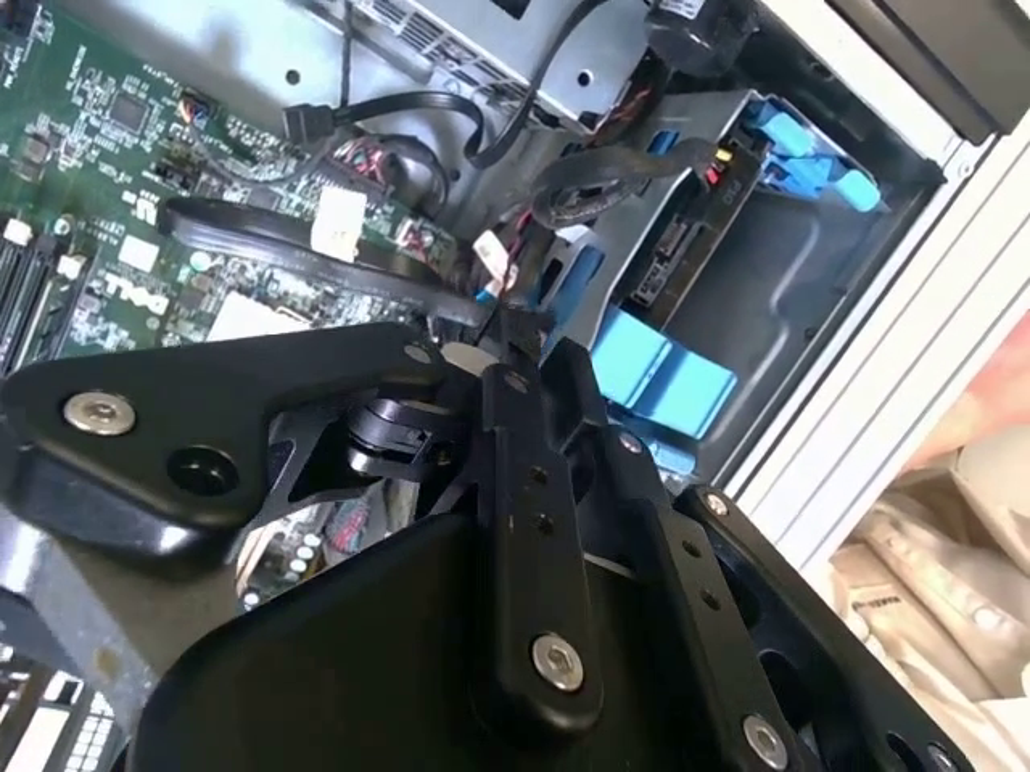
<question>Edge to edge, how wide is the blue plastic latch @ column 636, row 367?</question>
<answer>I'd put it at 0.027 meters.</answer>
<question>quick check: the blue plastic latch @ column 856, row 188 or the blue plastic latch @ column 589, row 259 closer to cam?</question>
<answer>The blue plastic latch @ column 856, row 188, it seems.</answer>
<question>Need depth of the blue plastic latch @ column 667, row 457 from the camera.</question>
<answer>Somewhere near 0.214 meters.</answer>
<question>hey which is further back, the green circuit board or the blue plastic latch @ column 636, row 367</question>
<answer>The green circuit board is further.</answer>
